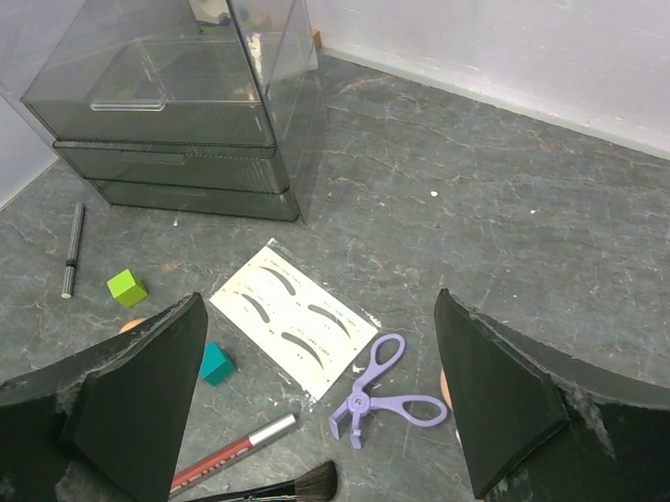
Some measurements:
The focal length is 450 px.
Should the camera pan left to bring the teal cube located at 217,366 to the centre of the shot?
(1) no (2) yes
(2) yes
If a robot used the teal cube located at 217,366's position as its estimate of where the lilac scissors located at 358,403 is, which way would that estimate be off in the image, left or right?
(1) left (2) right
(1) left
